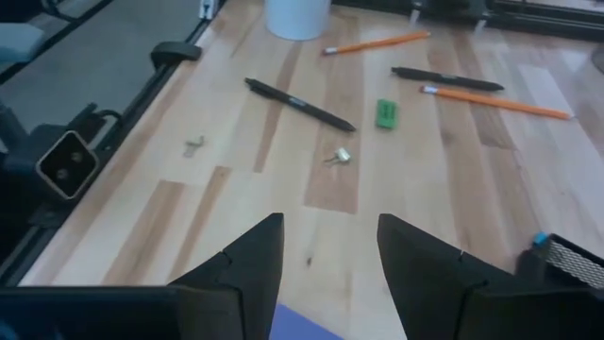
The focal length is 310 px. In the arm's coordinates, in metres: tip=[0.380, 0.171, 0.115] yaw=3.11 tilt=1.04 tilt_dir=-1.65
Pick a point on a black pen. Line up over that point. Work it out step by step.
Black pen: at (259, 88)
Spot straight below the gripper: (303, 316)
Gap right in the picture ≈ -0.053 m
Gap up in the picture ≈ 0.243 m
Picture right, in the arm's axes = (cos(yaw), sin(yaw)) = (cos(3.11), sin(3.11)) = (-1.000, 0.032)
Picture up, in the arm's axes = (-sin(yaw), cos(yaw)) = (-0.032, -1.000)
Move = gap right · picture right + gap up · picture up = -0.053 · (-1.000, 0.032) + 0.243 · (-0.032, -1.000) = (0.045, -0.245) m
Target = tip + move = (0.380, 0.171) + (0.045, -0.245) = (0.425, -0.074) m
Length of the move = √(0.045² + (-0.245)²) = 0.249 m
Lined up before the move (within 0.02 m)? 0.249 ≥ 0.02, so no
